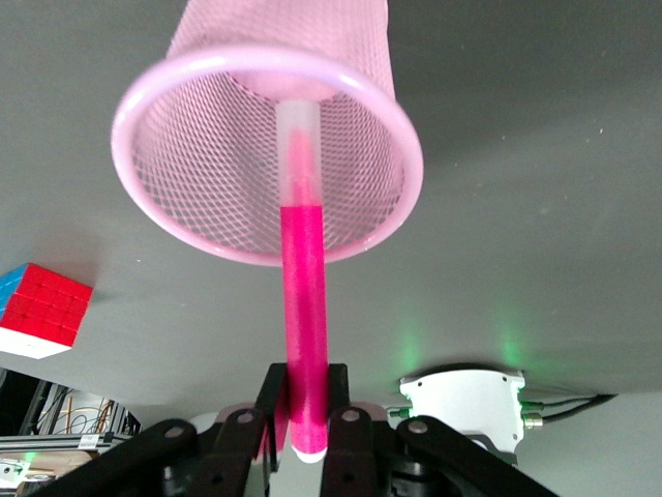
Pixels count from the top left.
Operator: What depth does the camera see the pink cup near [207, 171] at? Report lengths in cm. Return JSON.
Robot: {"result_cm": 15.6}
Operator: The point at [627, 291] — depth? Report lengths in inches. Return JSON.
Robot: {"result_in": 15.0}
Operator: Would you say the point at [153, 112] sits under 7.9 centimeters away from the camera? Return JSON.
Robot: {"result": false}
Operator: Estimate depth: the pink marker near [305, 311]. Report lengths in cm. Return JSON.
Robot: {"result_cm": 13.5}
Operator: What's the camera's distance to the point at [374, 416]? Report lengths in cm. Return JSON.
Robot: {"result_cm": 12.8}
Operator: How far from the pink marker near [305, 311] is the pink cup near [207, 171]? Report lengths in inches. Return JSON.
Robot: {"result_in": 2.7}
